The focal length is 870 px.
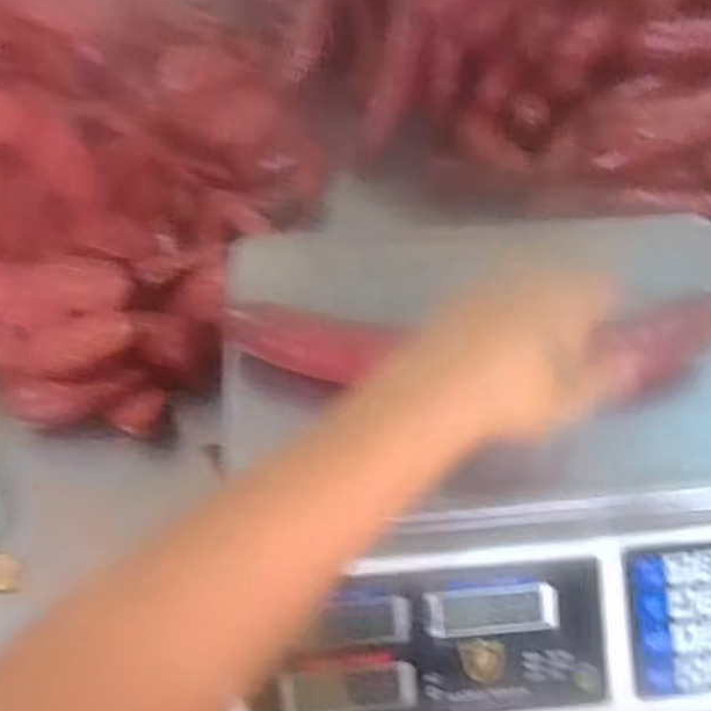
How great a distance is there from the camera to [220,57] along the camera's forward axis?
31.97 inches

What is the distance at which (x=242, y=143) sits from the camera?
0.782 m

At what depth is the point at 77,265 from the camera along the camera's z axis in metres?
0.661

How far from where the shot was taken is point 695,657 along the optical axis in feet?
1.370

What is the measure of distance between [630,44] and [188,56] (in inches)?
14.35

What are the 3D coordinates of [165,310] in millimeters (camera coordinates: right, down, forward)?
(-125, -26, 622)

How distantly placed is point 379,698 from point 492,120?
0.460m

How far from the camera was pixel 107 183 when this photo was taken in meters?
0.674

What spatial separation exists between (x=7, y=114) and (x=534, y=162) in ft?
1.226

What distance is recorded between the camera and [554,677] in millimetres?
415

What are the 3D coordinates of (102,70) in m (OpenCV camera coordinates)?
(-0.187, -0.211, 0.730)

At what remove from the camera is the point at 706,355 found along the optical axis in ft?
1.540

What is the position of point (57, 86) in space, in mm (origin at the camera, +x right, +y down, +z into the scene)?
(-207, -186, 686)

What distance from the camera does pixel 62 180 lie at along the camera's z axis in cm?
66.0

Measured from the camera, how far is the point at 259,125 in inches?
31.46
